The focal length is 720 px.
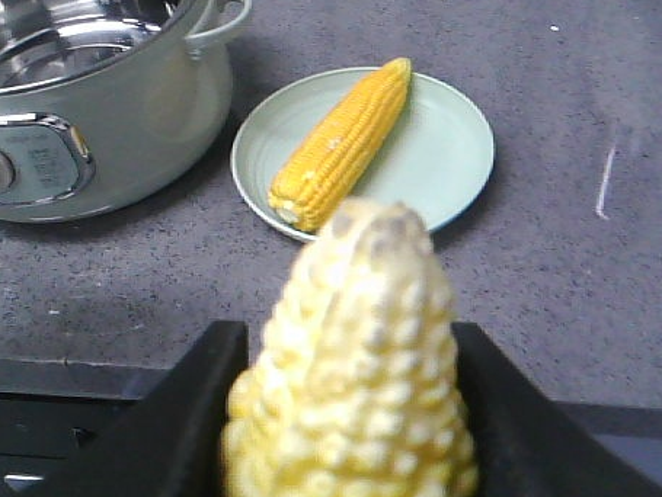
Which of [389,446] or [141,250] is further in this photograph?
[141,250]

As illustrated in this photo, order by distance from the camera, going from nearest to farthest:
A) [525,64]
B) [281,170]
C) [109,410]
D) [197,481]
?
[197,481]
[109,410]
[281,170]
[525,64]

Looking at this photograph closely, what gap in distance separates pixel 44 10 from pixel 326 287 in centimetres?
59.7

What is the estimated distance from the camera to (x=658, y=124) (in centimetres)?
54.5

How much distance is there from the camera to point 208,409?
0.091 metres

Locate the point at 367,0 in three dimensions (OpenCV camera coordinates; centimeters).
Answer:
(3.6, -25.1, 71.1)

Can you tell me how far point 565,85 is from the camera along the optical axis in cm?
58.8

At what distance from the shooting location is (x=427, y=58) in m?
0.633

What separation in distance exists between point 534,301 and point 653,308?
0.070 m

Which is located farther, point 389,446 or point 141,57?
point 141,57

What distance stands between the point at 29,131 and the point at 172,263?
12.4 centimetres

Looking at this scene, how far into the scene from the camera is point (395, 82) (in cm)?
55.9

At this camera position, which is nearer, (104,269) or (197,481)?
(197,481)

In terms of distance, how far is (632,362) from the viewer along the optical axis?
0.414 m

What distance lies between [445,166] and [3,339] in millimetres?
321

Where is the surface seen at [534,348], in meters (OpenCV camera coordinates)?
(0.119, 0.058, 0.426)

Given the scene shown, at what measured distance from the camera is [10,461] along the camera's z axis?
0.552 m

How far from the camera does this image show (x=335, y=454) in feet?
0.283

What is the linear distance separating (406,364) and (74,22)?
1.966ft

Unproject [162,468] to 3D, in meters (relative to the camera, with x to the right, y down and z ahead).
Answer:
(-0.017, 0.022, 0.076)

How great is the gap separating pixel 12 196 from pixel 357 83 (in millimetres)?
266

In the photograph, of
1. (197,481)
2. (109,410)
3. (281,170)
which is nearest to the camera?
(197,481)

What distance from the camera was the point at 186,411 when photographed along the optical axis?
0.088 metres
